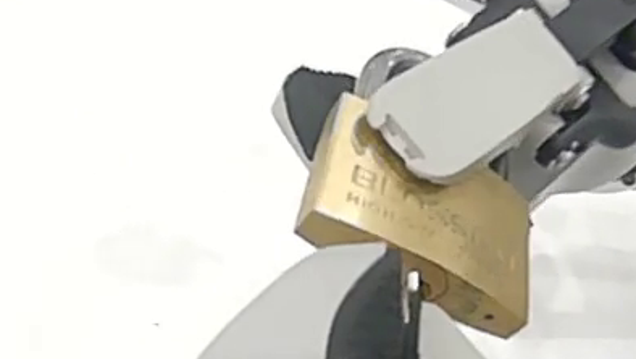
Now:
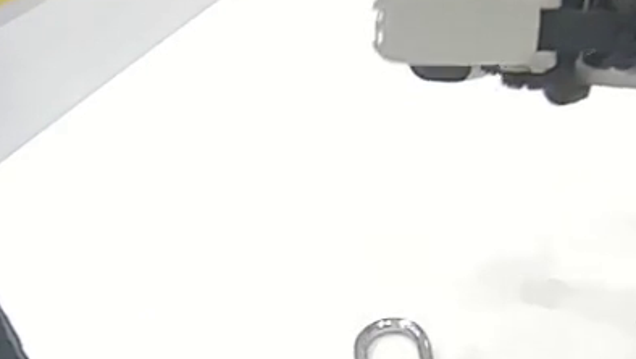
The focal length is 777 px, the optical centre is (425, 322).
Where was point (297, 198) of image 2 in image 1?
[37, 137]
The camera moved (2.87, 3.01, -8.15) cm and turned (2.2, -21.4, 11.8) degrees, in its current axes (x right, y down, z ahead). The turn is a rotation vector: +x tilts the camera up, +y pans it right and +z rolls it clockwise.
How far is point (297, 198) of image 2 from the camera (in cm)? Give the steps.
In image 1: (37, 137)
Lens distortion: too large to triangulate
Depth ~ 47.5 cm
